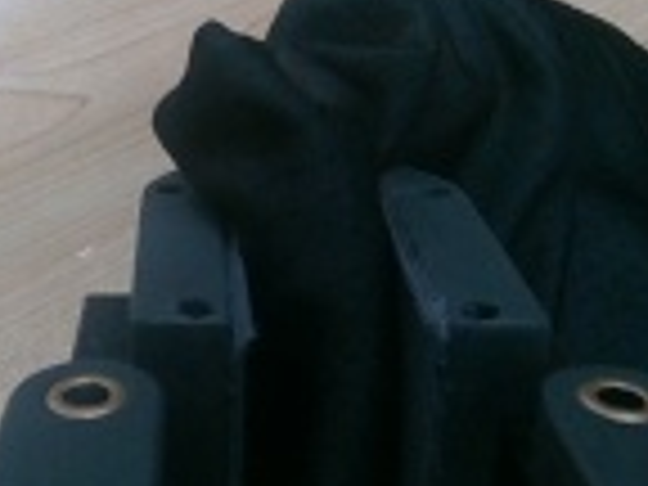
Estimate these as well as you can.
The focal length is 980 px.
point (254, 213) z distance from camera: 9.7 cm.
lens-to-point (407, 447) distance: 8.7 cm.
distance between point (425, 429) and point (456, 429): 0.3 cm.
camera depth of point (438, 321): 8.0 cm.
